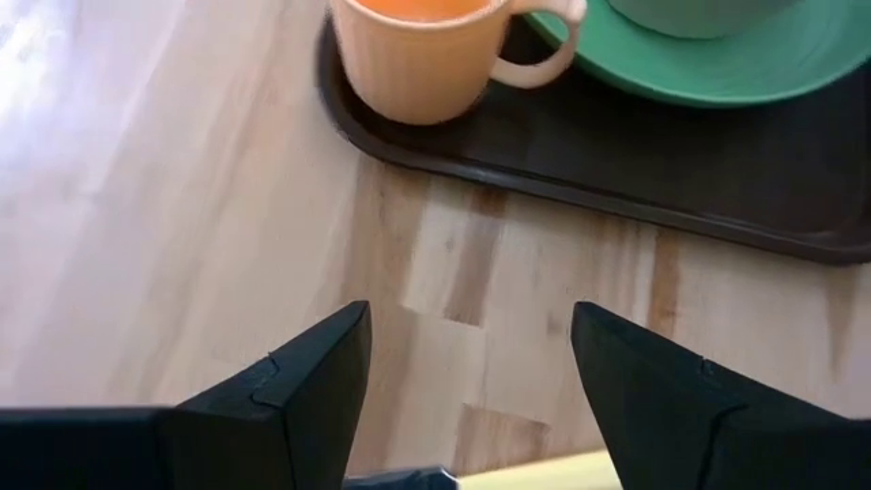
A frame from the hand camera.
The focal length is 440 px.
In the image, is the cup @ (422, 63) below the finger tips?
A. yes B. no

B. no

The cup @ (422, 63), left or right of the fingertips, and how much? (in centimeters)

Left 1.8 cm.

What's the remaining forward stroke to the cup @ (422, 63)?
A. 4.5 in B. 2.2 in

A. 4.5 in

